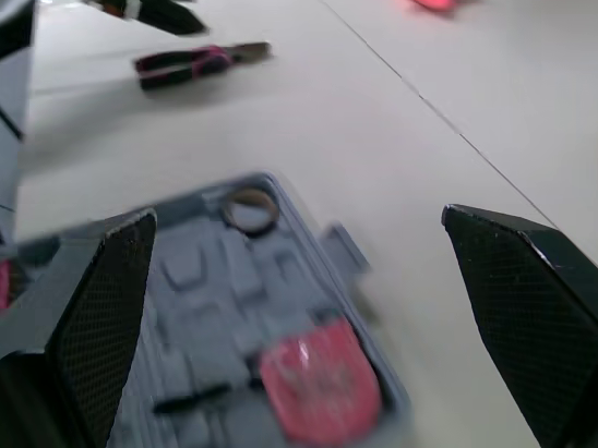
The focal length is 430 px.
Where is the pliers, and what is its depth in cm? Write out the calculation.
Location: (199, 60)
Endpoints: (137, 75), (269, 48)
Size in the image = √((269 - 137)² + (75 - 48)²) = 135 px
Physical size ≈ 15.3 cm
Distance = focal length × physical size / size in the image = 430 × 15.3 / 135 = 48.7 cm
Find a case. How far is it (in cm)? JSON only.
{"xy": [208, 362], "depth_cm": 24.5}
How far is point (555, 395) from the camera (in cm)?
6.5
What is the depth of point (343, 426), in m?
0.21
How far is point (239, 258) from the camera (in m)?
0.29
